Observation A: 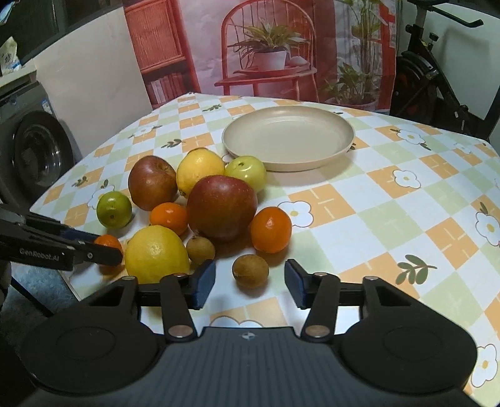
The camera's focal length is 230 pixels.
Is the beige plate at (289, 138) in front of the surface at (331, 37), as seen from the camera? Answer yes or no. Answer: yes
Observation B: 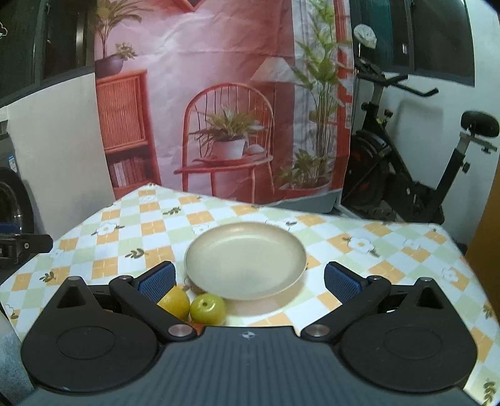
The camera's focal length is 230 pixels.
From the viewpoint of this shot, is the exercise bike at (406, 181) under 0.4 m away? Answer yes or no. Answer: no
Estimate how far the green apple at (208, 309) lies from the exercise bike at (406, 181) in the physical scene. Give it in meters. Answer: 1.038 m
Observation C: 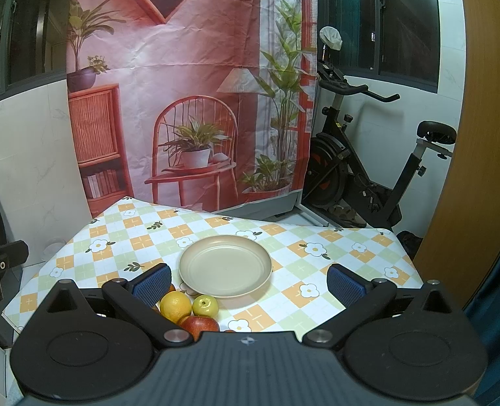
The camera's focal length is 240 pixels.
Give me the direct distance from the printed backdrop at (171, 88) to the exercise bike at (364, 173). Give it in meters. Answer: 1.066 m
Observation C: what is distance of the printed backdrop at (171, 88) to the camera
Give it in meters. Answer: 0.890 m
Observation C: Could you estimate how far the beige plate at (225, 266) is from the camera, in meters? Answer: 0.520 m
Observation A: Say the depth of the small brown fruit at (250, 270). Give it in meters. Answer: 0.173 m
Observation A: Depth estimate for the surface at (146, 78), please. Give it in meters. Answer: 0.761 m
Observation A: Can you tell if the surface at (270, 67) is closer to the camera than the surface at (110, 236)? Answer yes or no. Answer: no
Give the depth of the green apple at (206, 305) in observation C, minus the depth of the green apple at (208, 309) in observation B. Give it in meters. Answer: 0.124 m
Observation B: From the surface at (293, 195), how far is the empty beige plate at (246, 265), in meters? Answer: 0.916 m
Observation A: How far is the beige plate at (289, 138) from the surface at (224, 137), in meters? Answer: 0.100 m
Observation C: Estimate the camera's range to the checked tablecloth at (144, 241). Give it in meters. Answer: 0.586 m
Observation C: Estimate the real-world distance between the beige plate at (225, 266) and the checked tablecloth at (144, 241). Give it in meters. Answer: 0.232 m
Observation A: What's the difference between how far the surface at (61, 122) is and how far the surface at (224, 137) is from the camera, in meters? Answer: 0.644 m
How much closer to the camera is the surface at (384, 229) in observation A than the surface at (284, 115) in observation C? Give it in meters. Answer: 1.058 m
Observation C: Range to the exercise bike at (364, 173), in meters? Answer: 1.246 m
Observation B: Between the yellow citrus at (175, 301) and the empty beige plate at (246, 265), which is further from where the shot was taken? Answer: the empty beige plate
